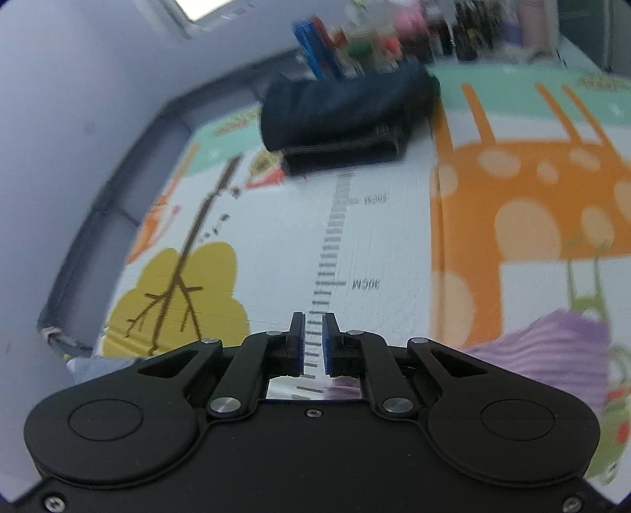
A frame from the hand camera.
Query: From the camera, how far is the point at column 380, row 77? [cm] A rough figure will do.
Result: 39cm
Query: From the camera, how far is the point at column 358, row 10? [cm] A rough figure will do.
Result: 52cm
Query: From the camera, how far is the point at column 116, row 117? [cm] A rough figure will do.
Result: 117cm
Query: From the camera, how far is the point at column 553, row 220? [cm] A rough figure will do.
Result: 23cm
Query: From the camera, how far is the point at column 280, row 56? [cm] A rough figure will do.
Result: 119cm
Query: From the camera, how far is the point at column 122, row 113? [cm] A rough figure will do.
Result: 120cm
